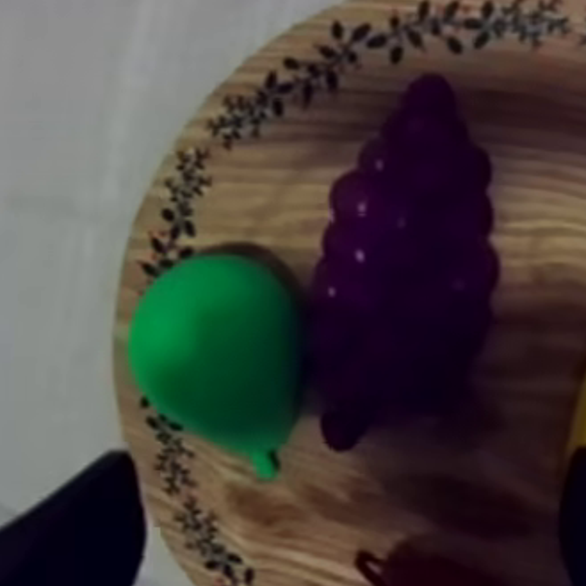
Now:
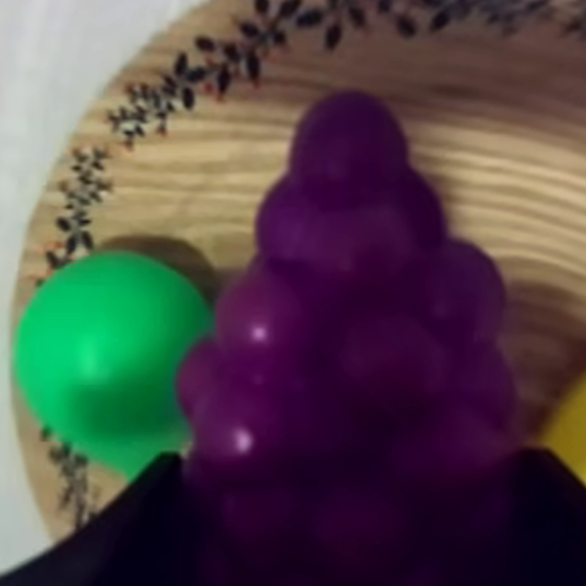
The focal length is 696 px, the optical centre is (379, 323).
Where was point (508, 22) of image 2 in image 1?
[535, 38]
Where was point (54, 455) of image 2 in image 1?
[151, 421]
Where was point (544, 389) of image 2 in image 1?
[582, 338]
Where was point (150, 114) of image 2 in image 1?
[245, 121]
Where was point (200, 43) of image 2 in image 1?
[287, 63]
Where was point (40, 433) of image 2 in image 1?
[138, 403]
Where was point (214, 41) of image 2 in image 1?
[299, 62]
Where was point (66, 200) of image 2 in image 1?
[171, 194]
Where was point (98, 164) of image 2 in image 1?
[200, 164]
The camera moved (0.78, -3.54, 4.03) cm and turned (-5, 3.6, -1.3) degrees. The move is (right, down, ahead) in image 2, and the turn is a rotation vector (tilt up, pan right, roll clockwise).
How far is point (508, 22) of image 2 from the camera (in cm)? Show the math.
Same point in image 1: (535, 38)
Lens distortion: too large to triangulate
Depth by eye: about 18.9 cm
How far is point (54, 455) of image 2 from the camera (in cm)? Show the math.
Same point in image 1: (151, 421)
Lens distortion: too large to triangulate
Depth by eye: about 24.6 cm
